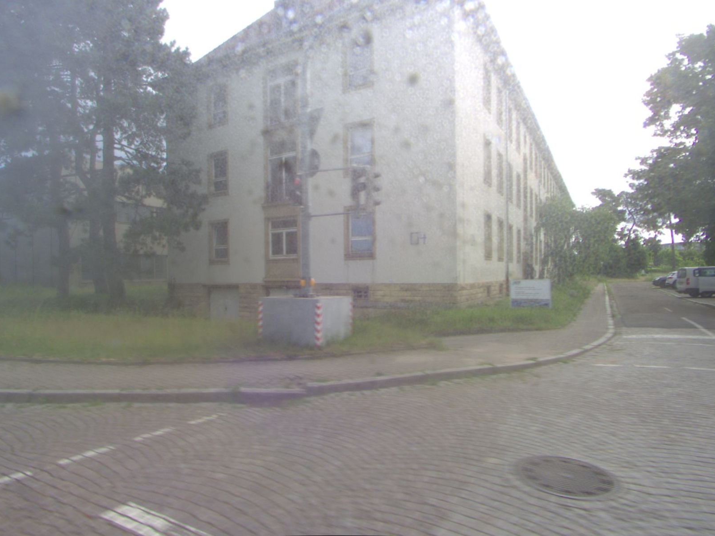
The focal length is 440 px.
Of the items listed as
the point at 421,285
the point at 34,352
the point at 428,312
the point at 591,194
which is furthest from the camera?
the point at 591,194

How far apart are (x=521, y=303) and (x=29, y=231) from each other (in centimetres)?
1856

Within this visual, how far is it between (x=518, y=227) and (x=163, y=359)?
2552 centimetres

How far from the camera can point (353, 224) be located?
21.9m

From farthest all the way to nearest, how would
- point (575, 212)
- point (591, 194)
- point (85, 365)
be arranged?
1. point (591, 194)
2. point (575, 212)
3. point (85, 365)

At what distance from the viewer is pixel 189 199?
20.1 meters

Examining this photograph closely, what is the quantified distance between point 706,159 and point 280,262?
20.6 meters

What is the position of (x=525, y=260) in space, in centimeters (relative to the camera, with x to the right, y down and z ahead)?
(1223, -49, 3277)

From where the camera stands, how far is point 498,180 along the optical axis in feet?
77.1

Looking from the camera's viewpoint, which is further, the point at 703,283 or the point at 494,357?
the point at 703,283

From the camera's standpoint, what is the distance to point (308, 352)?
7.98 m

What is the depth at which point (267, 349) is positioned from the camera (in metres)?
8.02

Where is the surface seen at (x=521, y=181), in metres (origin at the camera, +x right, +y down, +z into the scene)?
(10.97, -5.57, 30.14)

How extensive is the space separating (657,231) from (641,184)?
67.5 m

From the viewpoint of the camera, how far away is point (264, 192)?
21.4 m

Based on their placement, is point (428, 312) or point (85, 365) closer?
point (85, 365)

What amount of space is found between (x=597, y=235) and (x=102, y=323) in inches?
1203

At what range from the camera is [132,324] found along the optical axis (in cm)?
1014

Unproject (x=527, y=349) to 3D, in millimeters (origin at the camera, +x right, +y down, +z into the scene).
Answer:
(3592, 1664, 9481)

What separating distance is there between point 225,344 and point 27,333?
4.05 m

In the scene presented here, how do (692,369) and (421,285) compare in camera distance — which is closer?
(692,369)

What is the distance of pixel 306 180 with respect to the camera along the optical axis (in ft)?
29.5

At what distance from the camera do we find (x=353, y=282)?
1902 centimetres
